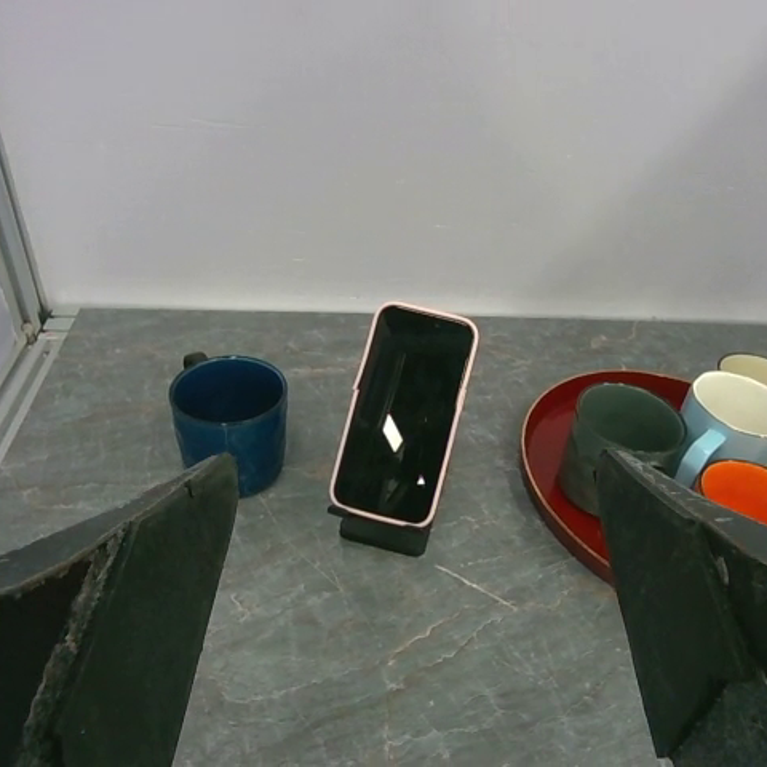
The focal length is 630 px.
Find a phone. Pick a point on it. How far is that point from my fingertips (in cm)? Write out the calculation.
Where the fingertips would meet: at (415, 465), depth ≈ 14.9 cm
Phone: at (419, 352), depth ≈ 43.8 cm
Ahead = object depth - fingertip depth = 43.8 - 14.9 = 28.9 cm
Right of the fingertips ≈ -0.1 cm
Down from the fingertips ≈ -4.3 cm
Straight-line distance = √(ahead² + right² + down²) = √(28.9² + (-0.1)² + (-4.3)²) = 29.2 cm
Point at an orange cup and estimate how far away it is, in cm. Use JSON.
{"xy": [750, 488], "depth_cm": 46.7}
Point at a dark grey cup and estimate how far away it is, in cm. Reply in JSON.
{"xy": [622, 416], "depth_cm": 55.3}
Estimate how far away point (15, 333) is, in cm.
69.2
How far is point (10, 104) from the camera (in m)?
0.597
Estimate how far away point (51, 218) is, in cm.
66.7
